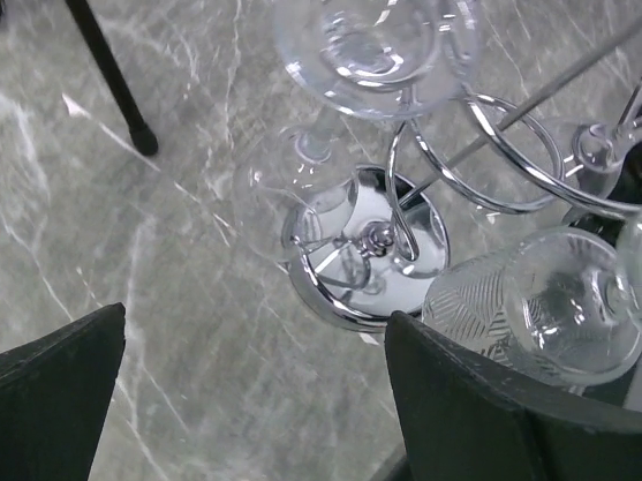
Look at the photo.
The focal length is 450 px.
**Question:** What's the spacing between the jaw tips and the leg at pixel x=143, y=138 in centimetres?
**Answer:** 24.9 cm

